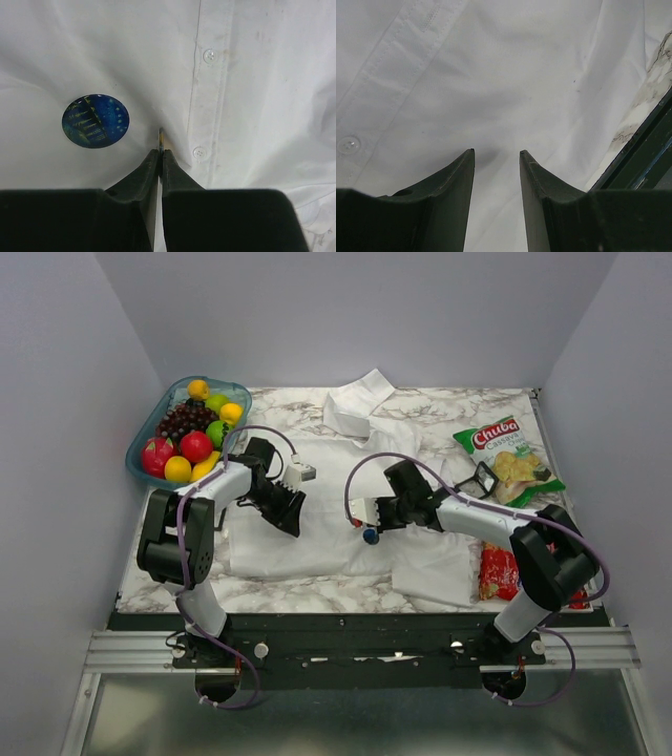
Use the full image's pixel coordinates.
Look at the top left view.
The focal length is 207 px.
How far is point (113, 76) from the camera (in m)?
0.149
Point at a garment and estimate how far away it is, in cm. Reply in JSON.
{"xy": [105, 47], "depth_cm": 14.1}
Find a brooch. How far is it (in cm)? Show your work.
Position in the image: (95, 120)
Edges: (61, 121), (129, 121)
Size in the image = 129 - 61 = 68 px
Physical size: about 4.8 cm
Distance = focal length * physical size / size in the image = 207 * 4.8 / 68 = 14.6 cm
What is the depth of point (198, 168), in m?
0.188
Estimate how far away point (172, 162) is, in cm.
11.5
